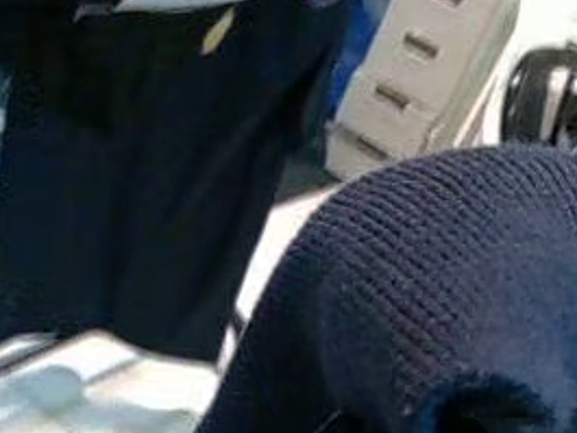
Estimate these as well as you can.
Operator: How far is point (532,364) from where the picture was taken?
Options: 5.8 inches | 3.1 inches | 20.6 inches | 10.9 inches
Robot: 3.1 inches
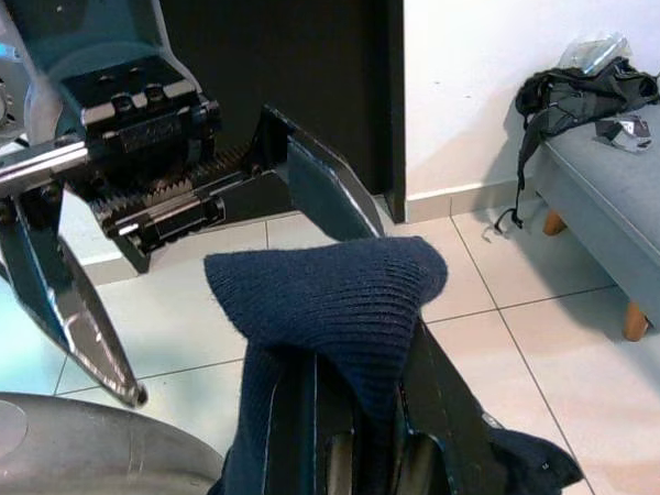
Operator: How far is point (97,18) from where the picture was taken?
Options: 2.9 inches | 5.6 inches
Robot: 5.6 inches
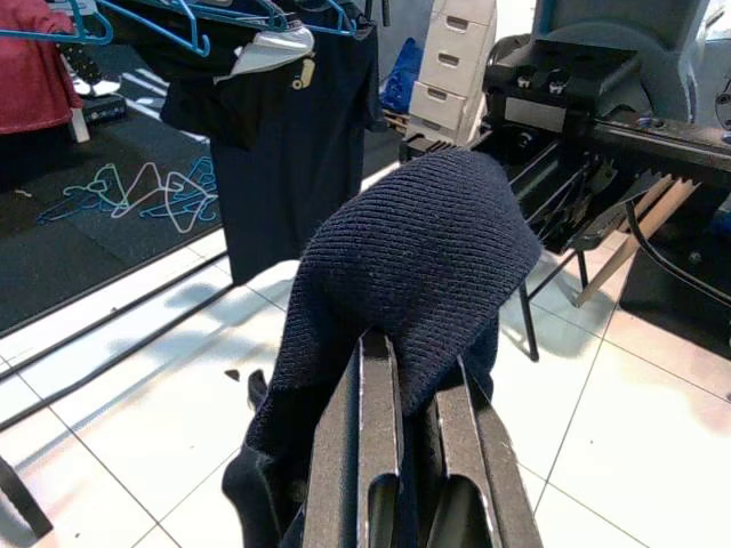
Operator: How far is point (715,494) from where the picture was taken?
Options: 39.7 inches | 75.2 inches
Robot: 39.7 inches
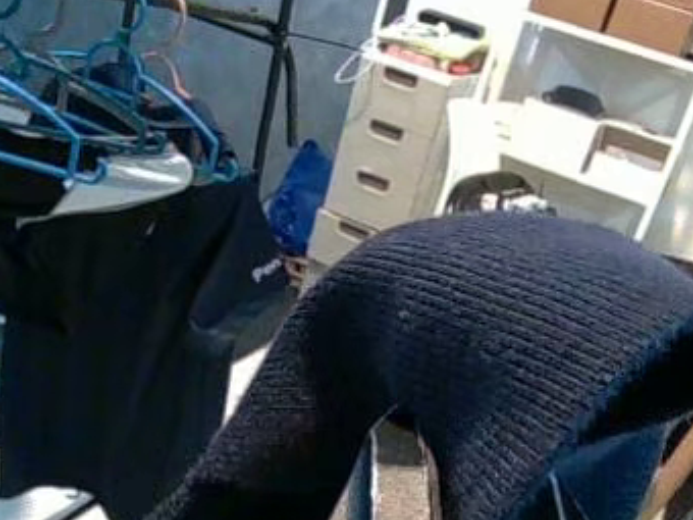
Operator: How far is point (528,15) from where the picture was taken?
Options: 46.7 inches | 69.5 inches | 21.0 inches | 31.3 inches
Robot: 69.5 inches
